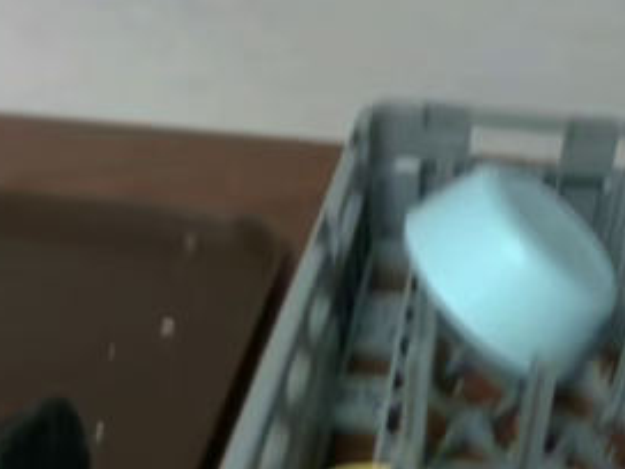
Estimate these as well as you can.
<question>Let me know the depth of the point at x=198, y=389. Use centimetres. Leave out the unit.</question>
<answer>41.9</answer>
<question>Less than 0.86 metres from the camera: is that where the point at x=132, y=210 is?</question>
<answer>yep</answer>
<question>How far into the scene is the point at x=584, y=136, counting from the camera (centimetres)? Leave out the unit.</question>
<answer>46.0</answer>
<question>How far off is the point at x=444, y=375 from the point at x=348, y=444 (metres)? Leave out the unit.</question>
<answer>0.065</answer>
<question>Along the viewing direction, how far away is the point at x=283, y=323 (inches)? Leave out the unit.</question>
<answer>12.5</answer>
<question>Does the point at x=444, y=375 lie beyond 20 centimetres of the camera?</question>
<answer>yep</answer>
